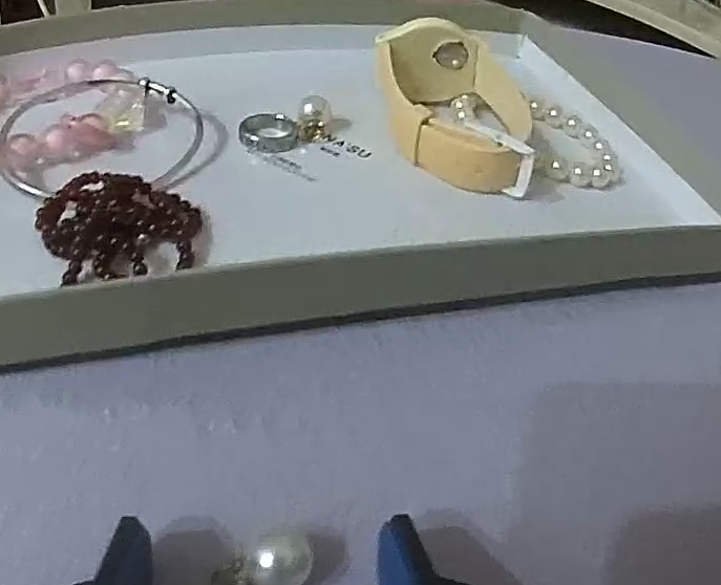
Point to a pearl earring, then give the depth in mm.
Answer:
(275, 562), 114 mm

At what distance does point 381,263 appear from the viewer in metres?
0.158

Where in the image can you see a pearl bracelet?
[578, 146]

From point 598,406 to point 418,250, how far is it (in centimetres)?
6.5

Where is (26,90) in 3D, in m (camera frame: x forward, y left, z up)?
(0.239, 0.137, 0.091)

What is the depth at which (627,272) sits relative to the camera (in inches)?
7.69

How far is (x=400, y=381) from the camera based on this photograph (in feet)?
0.531

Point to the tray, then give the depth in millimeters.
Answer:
(271, 317), 159 millimeters

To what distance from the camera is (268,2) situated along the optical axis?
0.288 m

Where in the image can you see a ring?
[268,128]

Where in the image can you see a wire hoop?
(113, 138)

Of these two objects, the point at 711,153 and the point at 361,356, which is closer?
the point at 361,356

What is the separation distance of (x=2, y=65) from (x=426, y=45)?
187mm

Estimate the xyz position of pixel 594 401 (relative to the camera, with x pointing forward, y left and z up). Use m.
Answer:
(0.167, -0.065, -0.028)

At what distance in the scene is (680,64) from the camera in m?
0.426

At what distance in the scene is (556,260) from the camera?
179 mm

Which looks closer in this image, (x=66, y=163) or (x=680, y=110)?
(x=66, y=163)

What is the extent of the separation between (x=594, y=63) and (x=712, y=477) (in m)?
0.215

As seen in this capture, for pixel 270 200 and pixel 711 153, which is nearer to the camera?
pixel 270 200

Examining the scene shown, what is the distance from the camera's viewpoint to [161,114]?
0.241 meters

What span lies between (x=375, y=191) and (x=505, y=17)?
0.179 metres

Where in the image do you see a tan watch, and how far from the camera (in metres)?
[453,107], 0.269 metres

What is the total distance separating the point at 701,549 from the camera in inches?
5.43
